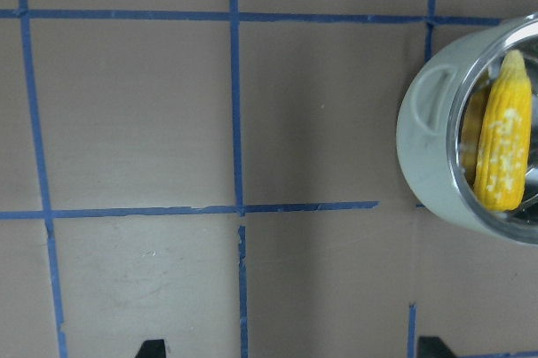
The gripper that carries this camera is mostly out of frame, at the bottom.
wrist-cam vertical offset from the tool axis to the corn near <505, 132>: Up 100 millimetres.
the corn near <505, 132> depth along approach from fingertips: 311 millimetres.
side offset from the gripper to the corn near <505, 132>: Right 262 millimetres.
